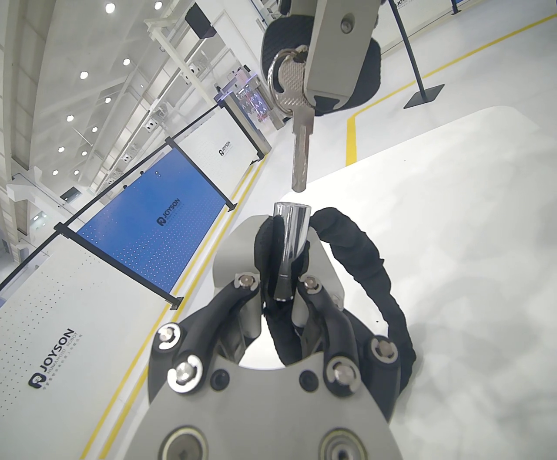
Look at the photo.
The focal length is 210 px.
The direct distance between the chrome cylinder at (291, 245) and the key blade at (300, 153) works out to four centimetres.
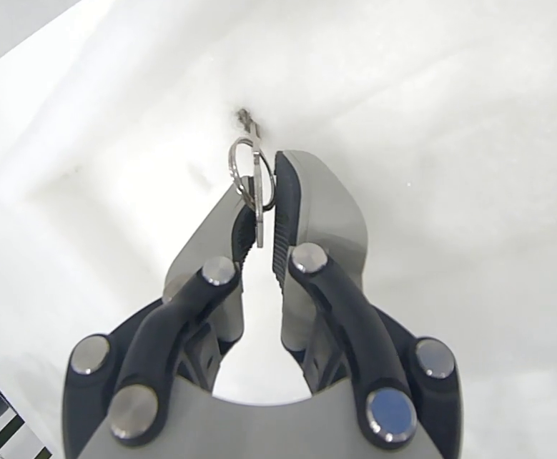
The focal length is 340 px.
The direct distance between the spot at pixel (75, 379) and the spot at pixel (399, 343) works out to seven centimetres.
